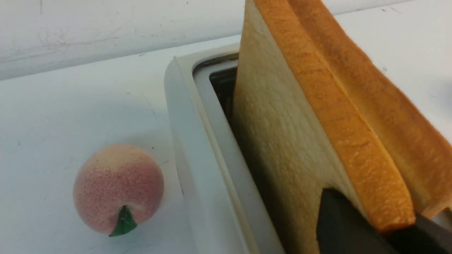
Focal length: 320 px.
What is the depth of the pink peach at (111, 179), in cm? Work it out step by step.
True span ≈ 7.5 cm
Edge pixels: (94, 153), (140, 223)
Apparent span = √((140 - 94)² + (223 - 153)²) = 84 px
Distance from the camera = focal length · true span / apparent span = 320 · 7.5 / 84 = 28.6 cm
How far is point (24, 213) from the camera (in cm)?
32.0
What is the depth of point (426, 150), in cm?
11.0
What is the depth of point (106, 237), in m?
0.310
